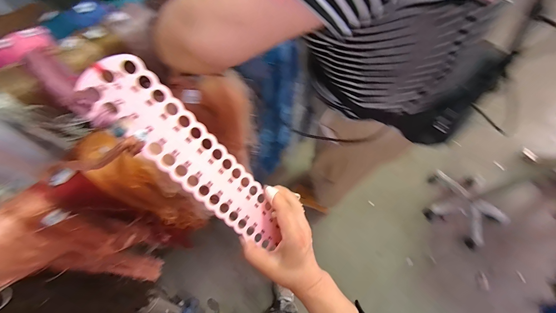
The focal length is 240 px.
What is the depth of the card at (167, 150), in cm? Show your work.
Edge pixels: (92, 65), (270, 250)
Physical size: about 27.0 cm
Size in the image = sqrt((270 - 92)^2 + (250 - 65)^2) = 257 px
Distance = focal length * physical size / size in the image = 240 * 27.0 / 257 = 25.2 cm
